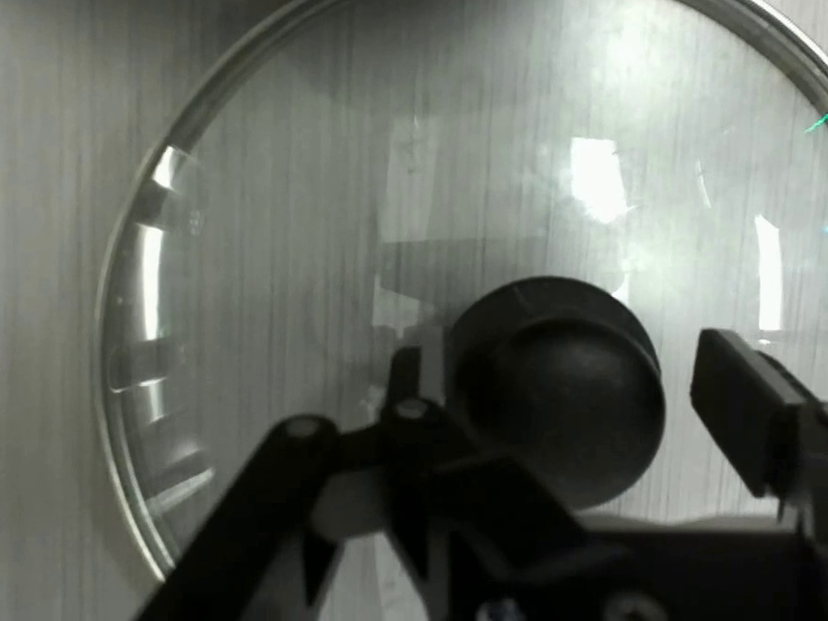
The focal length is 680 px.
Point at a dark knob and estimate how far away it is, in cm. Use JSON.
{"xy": [567, 409], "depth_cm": 15.6}
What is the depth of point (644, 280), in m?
0.211
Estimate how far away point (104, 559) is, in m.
0.212
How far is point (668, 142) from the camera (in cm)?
20.8
